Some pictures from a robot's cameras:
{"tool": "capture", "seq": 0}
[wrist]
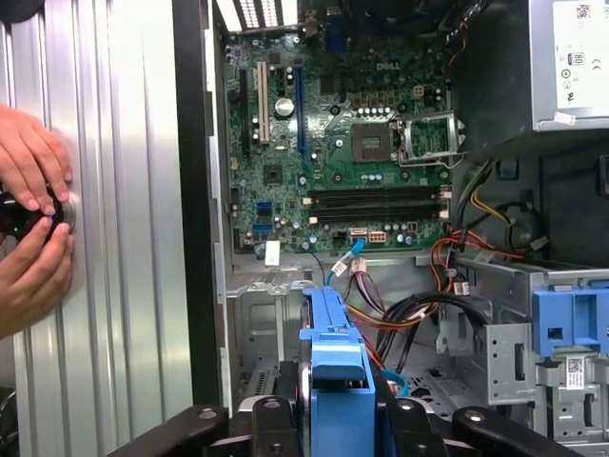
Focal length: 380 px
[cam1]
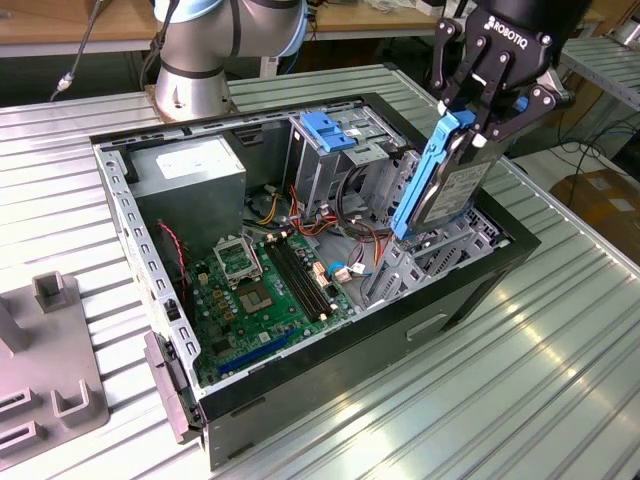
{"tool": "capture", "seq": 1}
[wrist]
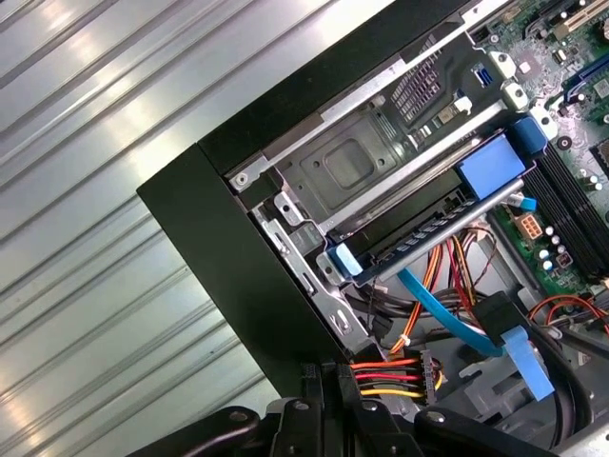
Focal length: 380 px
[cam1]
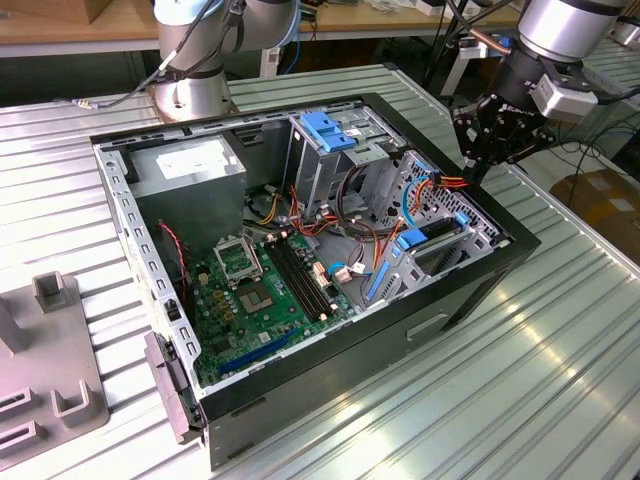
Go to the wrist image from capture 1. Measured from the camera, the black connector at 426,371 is 0.165 metres away.
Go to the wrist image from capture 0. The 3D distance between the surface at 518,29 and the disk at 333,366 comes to 0.304 metres.
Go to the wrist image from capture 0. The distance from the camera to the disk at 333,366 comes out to 0.121 metres.
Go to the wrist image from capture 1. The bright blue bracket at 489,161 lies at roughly 0.179 metres from the camera.
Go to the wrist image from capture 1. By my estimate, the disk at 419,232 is 0.187 metres from the camera.
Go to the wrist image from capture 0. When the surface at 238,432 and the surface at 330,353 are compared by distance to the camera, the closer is the surface at 238,432.
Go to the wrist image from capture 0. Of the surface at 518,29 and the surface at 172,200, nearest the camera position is the surface at 518,29.
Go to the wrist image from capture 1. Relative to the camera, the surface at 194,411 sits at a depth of 0.350 metres.
